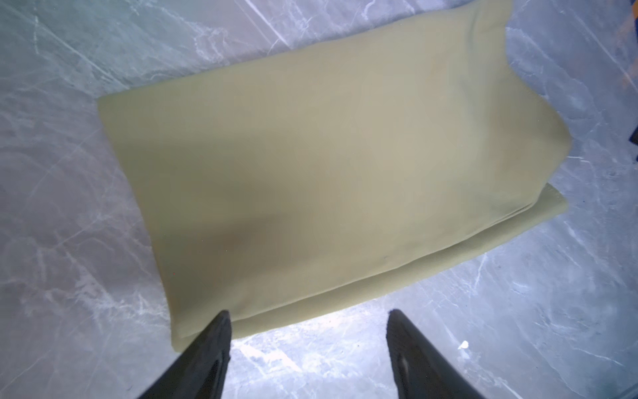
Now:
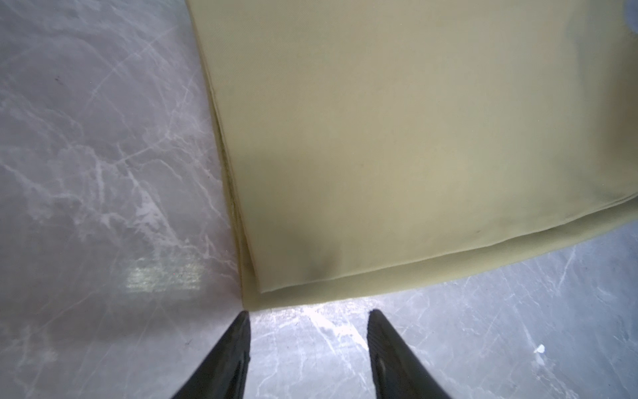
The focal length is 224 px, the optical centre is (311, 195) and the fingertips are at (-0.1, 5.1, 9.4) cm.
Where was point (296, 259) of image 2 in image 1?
[212, 304]
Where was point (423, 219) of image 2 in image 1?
[331, 252]
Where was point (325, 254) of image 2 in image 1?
[241, 297]
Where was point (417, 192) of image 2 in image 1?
[322, 230]
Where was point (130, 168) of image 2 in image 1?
[67, 249]
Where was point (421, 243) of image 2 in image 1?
[333, 271]
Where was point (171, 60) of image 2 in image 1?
[98, 156]
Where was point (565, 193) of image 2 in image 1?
[467, 212]
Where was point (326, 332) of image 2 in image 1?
[257, 361]
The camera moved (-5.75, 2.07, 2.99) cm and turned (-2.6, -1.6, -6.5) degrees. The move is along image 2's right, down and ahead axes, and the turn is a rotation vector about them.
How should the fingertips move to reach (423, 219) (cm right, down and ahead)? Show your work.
Match in image 1: (331, 252)
Lens distortion: small
Without the rotation = (331, 252) rotated by (2.6, 1.6, 6.5) degrees = (331, 244)
Parallax in x = 331 - 423 = -92 px
Pixels from centre = 331 - 311 = 20 px
Depth = (focal length * move right - pixels from centre * move ahead) / parallax = (224 * (-5.75) - 20 * 2.99) / (-92) = (-1288 - 59.8) / (-92) = -1347.8 / (-92) = 14.7 cm
Right of the camera = (x - centre x) * depth / focal length = (423 - 311) * 14.7 / 224 = 7.3 cm
Down from the camera = (y - centre y) * depth / focal length = (219 - 195) * 14.7 / 224 = 1.6 cm
From the fingertips = (right, down, depth) - fingertips = (7.3, 1.6, 14.7) - (-0.1, 5.1, 9.4) = (7.4, -3.5, 5.3) cm
Between the fingers? no
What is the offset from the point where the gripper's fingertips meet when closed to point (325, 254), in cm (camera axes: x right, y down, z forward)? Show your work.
Match in image 1: (241, 297)
Lens distortion: small
Without the rotation = (241, 297) rotated by (2.6, 1.6, 6.5) degrees = (239, 276)
Parallax in x = 239 - 325 = -86 px
Pixels from centre = 239 - 311 = -72 px
Depth = (focal length * move right - pixels from centre * move ahead) / parallax = (224 * (-5.75) - (-72) * 2.99) / (-86) = (-1288 - (-215.28)) / (-86) = -1072.72 / (-86) = 12.5 cm
Right of the camera: about 0.8 cm
Down from the camera: about 3.1 cm
From the fingertips = (right, down, depth) - fingertips = (0.8, 3.1, 12.5) - (-0.1, 5.1, 9.4) = (0.9, -2.0, 3.1) cm
Between the fingers? no
